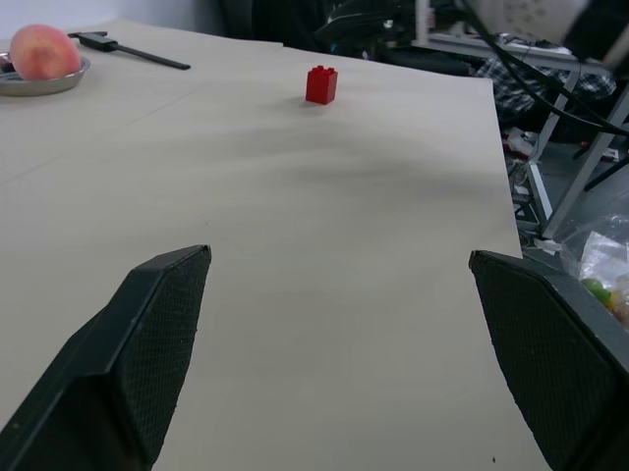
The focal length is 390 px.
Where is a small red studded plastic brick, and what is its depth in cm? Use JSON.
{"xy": [321, 78], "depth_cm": 48.9}
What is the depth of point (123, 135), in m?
0.39
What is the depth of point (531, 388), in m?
0.07
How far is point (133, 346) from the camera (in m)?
0.06
